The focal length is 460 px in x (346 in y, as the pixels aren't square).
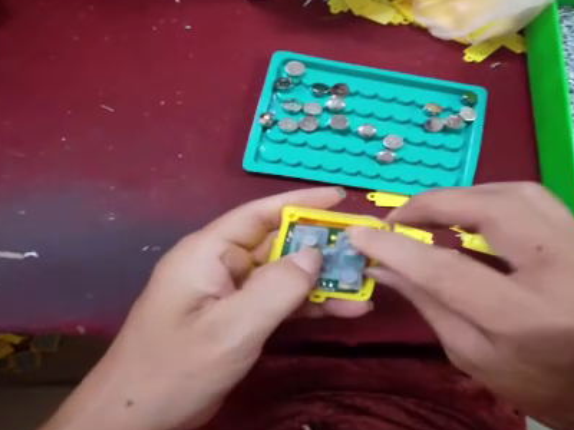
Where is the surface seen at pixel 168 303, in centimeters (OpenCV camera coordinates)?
(-4.1, 4.0, 16.8)

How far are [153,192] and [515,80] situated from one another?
0.238 m

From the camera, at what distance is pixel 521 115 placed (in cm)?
27.4

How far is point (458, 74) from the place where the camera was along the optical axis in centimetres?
26.9

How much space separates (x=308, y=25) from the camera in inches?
10.39

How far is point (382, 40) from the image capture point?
0.883ft

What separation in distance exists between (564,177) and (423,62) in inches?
4.73

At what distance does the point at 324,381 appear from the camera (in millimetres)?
307

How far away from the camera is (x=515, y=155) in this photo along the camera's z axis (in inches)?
10.73

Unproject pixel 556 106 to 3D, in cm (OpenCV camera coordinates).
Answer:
(15.1, -8.1, 24.6)

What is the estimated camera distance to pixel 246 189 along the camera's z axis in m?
0.259

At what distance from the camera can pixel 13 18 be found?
0.821 ft

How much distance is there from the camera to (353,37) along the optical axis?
26.7 centimetres

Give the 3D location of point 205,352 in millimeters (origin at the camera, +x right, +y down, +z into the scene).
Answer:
(-26, 57, 155)
